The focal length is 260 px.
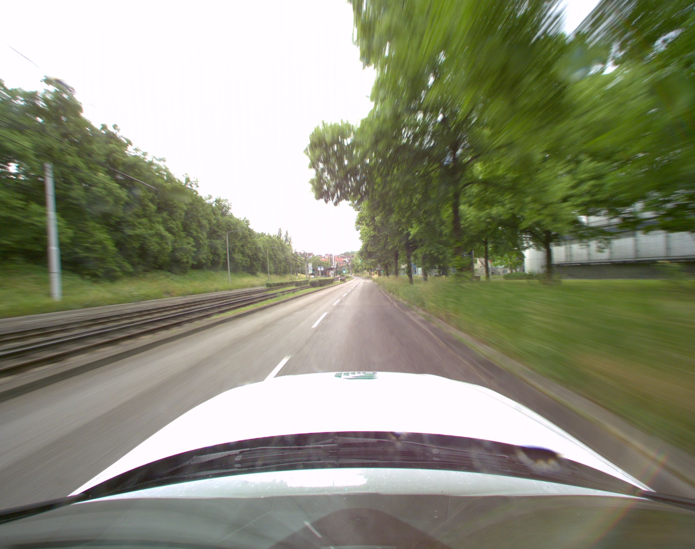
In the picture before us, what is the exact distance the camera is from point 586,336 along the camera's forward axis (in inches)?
117

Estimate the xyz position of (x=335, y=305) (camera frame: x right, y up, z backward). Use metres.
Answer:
(-0.92, -1.70, -13.72)

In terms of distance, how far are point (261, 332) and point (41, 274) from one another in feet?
87.3

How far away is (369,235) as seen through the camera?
23.6 meters

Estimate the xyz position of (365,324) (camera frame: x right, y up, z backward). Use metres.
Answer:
(0.41, -1.62, -8.29)

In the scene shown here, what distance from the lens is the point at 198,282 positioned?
4163 centimetres

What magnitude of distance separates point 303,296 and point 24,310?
1729cm

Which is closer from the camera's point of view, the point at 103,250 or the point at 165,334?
the point at 165,334

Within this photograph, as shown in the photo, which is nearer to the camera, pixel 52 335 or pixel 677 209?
pixel 52 335

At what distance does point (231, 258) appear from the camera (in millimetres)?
58969

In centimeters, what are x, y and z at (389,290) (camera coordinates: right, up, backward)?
(295, -137, -2054)

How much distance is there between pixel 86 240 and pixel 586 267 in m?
53.4

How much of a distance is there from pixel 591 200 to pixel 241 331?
55.0 ft

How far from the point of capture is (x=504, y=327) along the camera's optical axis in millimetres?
4385

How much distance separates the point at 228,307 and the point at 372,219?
35.6ft

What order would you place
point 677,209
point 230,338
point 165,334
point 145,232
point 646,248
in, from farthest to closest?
point 145,232 > point 646,248 > point 677,209 > point 165,334 > point 230,338

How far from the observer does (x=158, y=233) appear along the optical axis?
104 feet

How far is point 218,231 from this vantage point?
5226 centimetres

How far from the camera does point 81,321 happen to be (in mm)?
12008

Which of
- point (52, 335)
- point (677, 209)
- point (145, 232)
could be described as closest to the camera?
point (52, 335)

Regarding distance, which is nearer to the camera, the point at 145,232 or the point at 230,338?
the point at 230,338

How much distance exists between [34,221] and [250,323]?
903 inches

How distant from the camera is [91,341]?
7.63 meters
